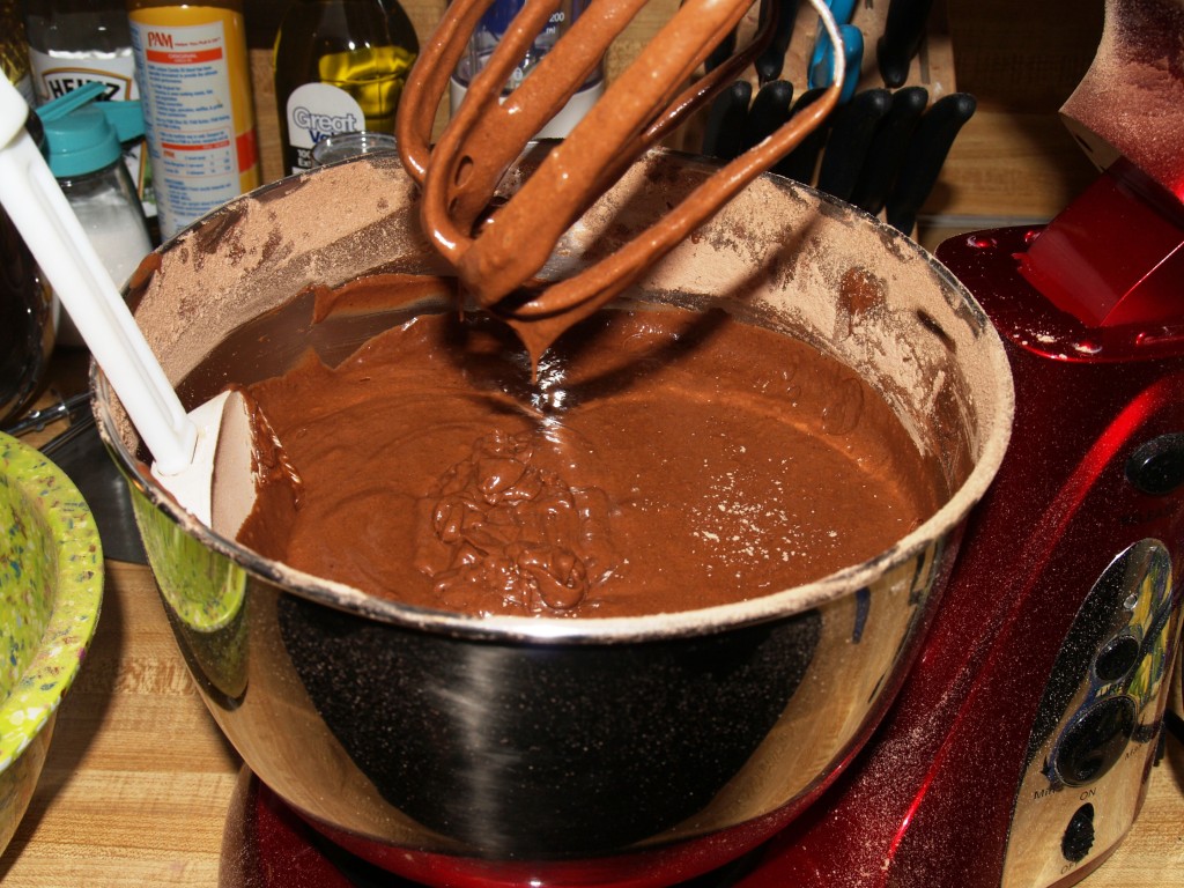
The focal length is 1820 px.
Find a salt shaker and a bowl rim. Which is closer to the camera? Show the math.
Salt shaker: at (98, 178), depth ≈ 73.4 cm
Bowl rim: at (615, 626), depth ≈ 42.2 cm
Comparison: 42.2 < 73.4
Answer: bowl rim
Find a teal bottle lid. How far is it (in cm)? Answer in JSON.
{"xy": [88, 131], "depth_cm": 70.4}
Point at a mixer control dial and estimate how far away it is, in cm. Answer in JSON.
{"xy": [1096, 740], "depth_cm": 56.3}
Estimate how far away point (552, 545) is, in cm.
54.8
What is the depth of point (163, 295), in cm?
54.4
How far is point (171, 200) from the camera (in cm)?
77.0
